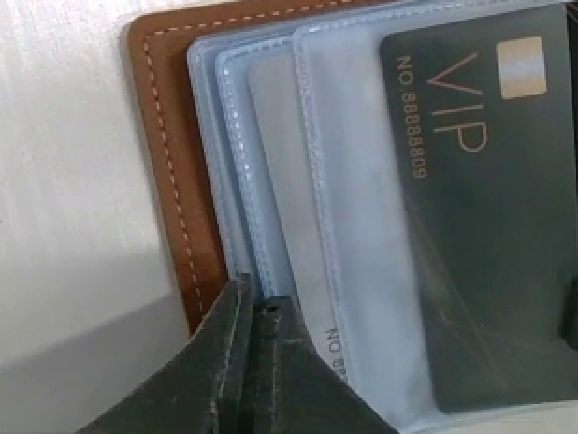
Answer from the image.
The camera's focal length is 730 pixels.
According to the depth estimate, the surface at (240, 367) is 0.101 m from the camera.
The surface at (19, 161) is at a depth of 0.135 m.
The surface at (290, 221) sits 0.145 m from the camera.
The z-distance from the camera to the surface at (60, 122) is 0.137 m.
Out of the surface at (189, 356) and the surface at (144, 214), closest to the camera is the surface at (189, 356).
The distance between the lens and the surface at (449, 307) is 0.152 m.
